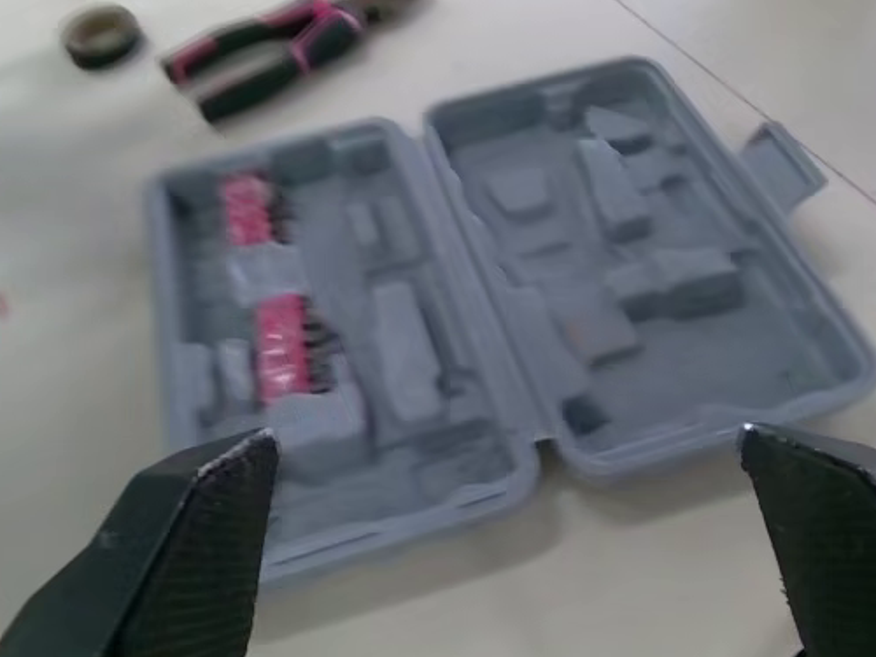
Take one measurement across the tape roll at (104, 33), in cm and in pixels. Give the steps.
Actual span ≈ 4.3 cm
Edges: (67, 53), (136, 18)
Span in pixels = sqrt((136 - 67)^2 + (53 - 18)^2) = 77 px
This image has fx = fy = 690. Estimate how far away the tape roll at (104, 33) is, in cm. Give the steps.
Distance from the camera = focal length * actual span / span in pixels = 690 * 4.3 / 77 = 38.5 cm
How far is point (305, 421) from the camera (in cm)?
24.4
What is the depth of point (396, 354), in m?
0.257
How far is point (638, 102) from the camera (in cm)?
32.5
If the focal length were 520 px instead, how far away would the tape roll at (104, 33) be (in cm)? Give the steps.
Distance from the camera = focal length * actual span / span in pixels = 520 * 4.3 / 77 = 29.0 cm
